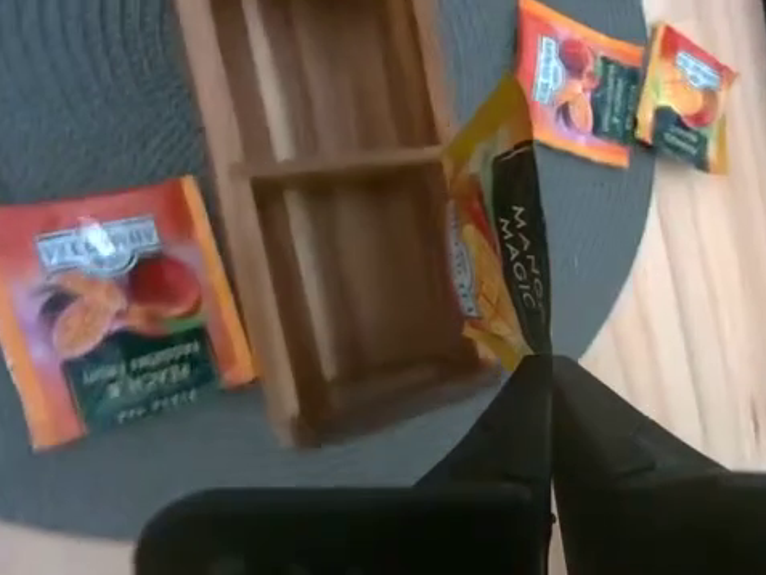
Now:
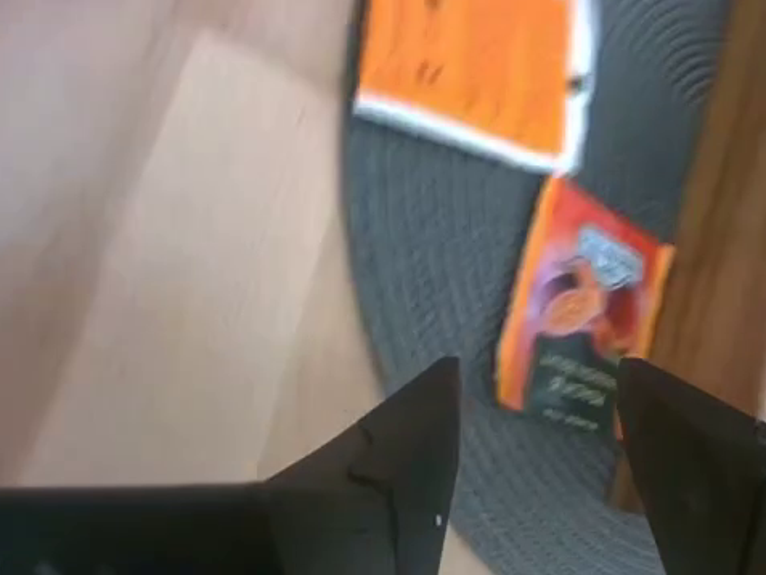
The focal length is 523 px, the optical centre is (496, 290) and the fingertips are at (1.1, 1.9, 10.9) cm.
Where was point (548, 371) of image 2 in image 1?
[98, 386]
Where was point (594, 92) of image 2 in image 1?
out of view
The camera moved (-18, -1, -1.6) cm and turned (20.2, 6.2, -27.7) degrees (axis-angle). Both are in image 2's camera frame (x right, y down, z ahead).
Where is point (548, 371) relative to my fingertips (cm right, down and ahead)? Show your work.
In image 1: (98, 386)
Lens distortion: small
Corrected for the turn = (98, 386) rotated by (-20.2, -6.2, 27.7) degrees = (-76, 350)
Parallax in x = -76 - 548 = -624 px
Pixels from centre = -76 - 496 = -572 px
Depth = (focal length * move right - pixels from centre * move ahead) / parallax = (523 * (-18) - (-572) * (-1.6)) / (-624) = (-9414 - 915.2) / (-624) = -10329.2 / (-624) = 16.6 cm
Right of the camera = (x - centre x) * depth / focal length = (548 - 496) * 16.6 / 523 = 1.7 cm
Down from the camera = (y - centre y) * depth / focal length = (371 - 290) * 16.6 / 523 = 2.6 cm
Offset = (right, down, depth) - fingertips = (1.7, 2.6, 16.6) - (1.1, 1.9, 10.9) = (0.6, 0.7, 5.7) cm
If I closed now, would that point be between the fingertips? no
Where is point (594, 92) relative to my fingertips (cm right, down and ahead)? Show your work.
In image 1: out of view, so can't triangulate
Estimated depth ~ 18.4 cm
Right of the camera = (x - centre x) * depth / focal length = (594 - 496) * 18.4 / 523 = 3.4 cm
Down from the camera = (y - centre y) * depth / focal length = (92 - 290) * 18.4 / 523 = -7.0 cm
Offset = (right, down, depth) - fingertips = (3.4, -7.0, 18.4) - (1.1, 1.9, 10.9) = (2.3, -8.9, 7.5) cm
If I closed now, would that point be between the fingertips? no
